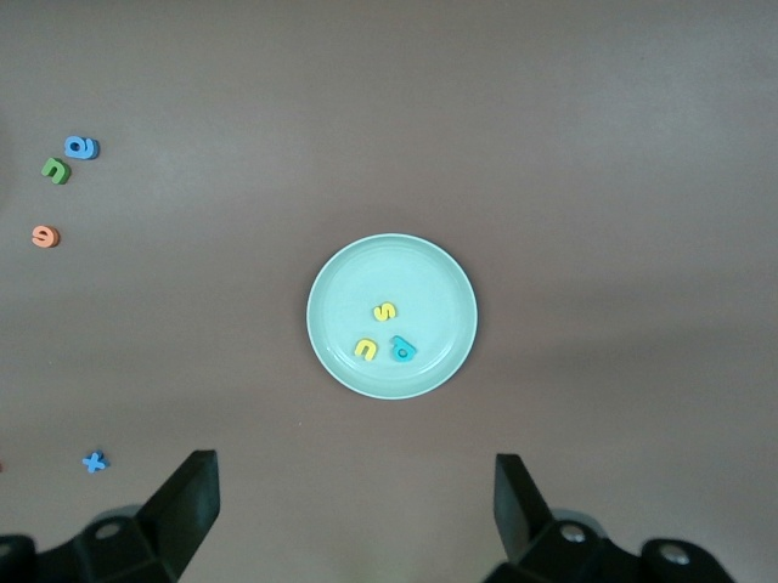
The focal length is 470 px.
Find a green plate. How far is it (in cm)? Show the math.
Location: (334, 328)
Edge pixels: (306, 316), (478, 316)
Size in pixels = 478 - 306 = 172 px
Real size ≈ 20.0 cm
Distance = focal length * real size / size in pixels = 470 * 20.0 / 172 = 54.7 cm
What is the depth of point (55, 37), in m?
0.526
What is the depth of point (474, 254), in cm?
55.6
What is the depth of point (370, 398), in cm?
59.1
